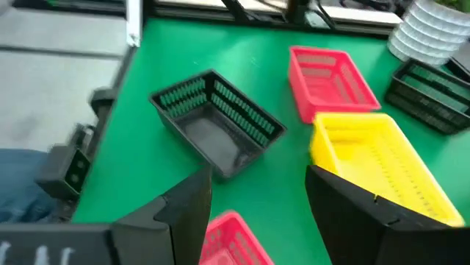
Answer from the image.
(1) Question for the scene: gripper goes 70 cm ahead in its facing direction — is the red basket seen at 330,87 still beyond it?
Solution: no
(2) After going 10 cm forward, am I still short of the black basket seen at 427,99?
Solution: yes
(3) State the distance between the gripper fingertips and the yellow basket seen at 361,147. I need it in centimetres. Leave out the unit.
Solution: 29.5
(4) State whether the black basket seen at 427,99 appears left or right of the gripper.
Solution: right
